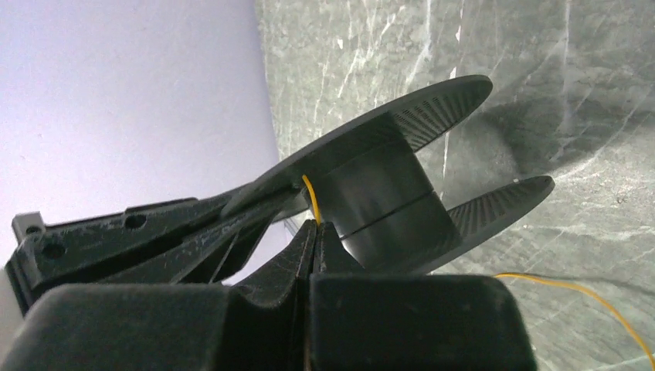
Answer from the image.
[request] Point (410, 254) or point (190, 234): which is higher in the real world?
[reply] point (190, 234)
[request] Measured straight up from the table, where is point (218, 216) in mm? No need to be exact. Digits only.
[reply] 202
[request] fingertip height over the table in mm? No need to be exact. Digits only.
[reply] 165
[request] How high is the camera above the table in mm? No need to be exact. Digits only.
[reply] 213
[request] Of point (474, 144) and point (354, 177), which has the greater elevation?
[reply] point (354, 177)
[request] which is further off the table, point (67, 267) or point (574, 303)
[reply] point (67, 267)
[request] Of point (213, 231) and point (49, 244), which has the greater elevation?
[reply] point (49, 244)
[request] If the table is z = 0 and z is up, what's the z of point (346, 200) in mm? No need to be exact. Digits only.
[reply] 135
